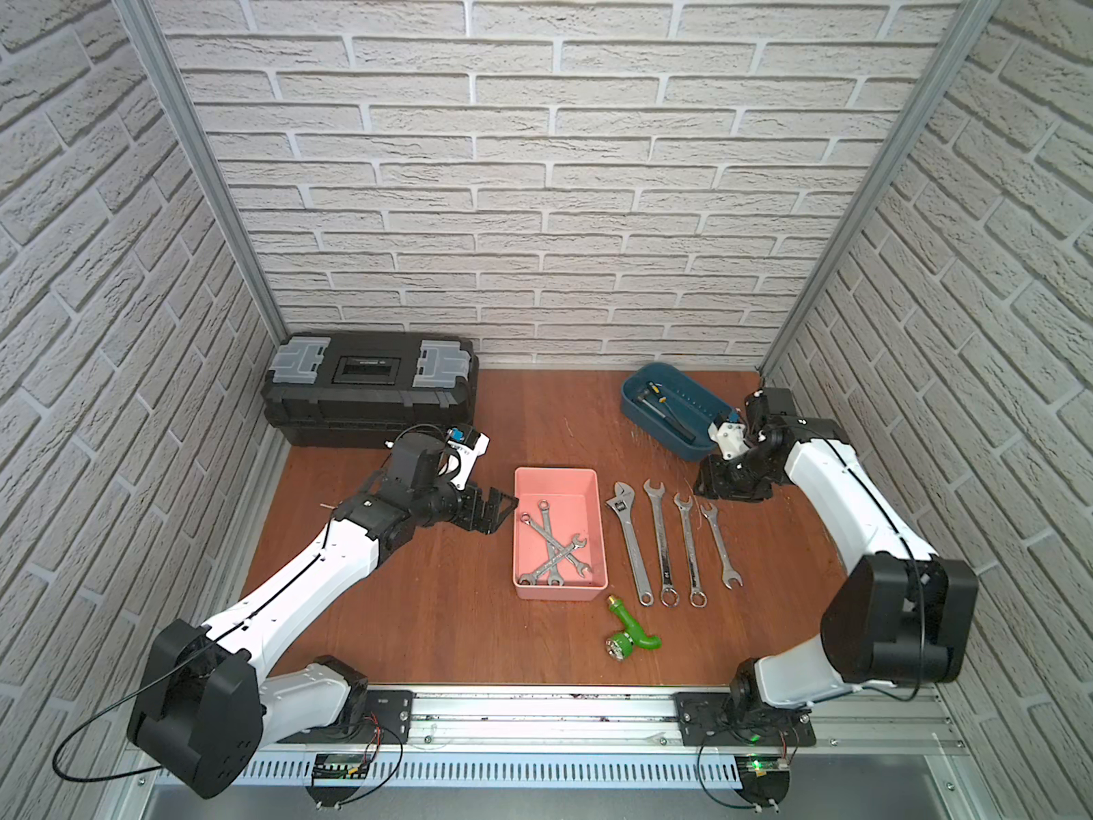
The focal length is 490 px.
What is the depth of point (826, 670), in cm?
52.1
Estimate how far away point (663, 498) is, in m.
0.999
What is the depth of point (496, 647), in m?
0.821
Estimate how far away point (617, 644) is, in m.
0.797
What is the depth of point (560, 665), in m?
0.810
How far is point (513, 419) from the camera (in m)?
1.129
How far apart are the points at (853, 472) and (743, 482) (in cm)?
19.8
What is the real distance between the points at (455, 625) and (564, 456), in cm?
41.1
